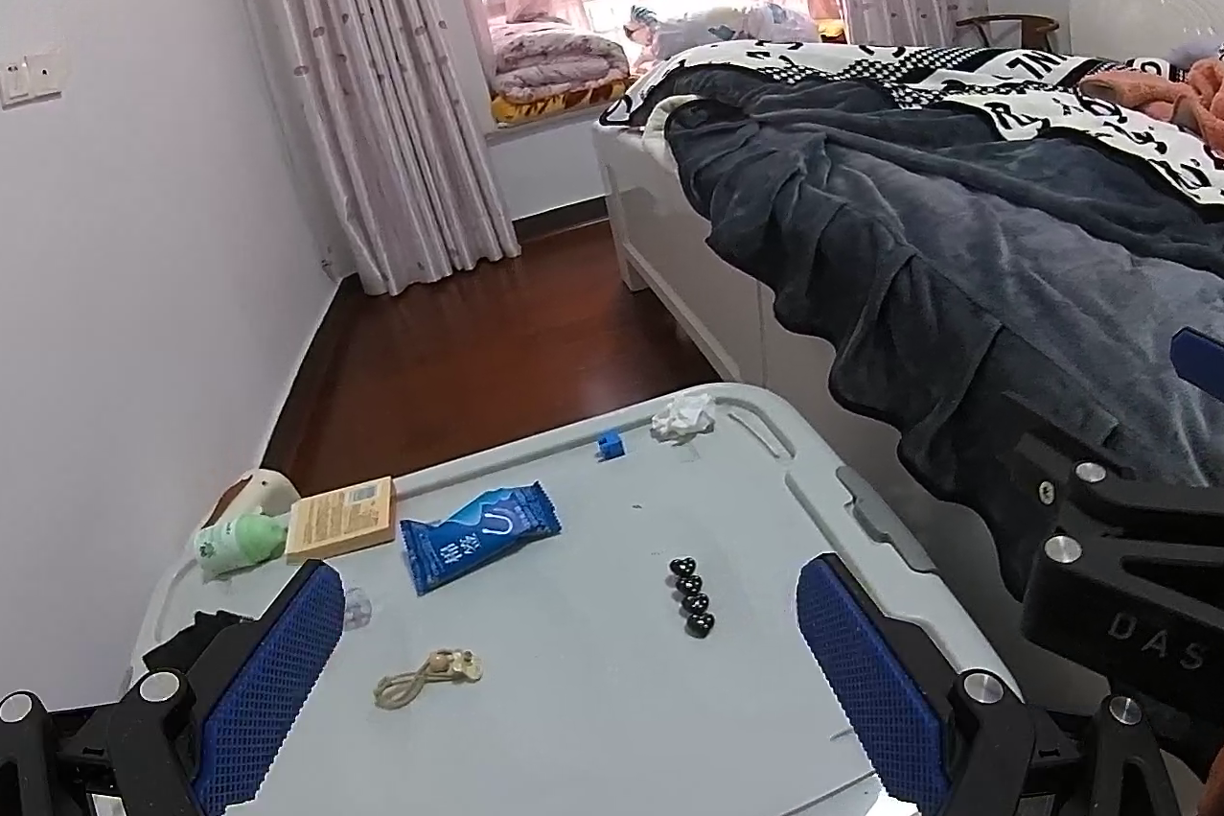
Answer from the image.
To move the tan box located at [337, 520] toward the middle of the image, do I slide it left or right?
right
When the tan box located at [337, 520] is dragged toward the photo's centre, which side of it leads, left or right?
right
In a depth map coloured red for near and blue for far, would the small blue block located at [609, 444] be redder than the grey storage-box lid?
no
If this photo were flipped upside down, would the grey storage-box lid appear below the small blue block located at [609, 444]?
no
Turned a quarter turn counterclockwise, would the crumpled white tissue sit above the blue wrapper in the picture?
yes
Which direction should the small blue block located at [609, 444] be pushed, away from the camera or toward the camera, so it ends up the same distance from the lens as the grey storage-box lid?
toward the camera
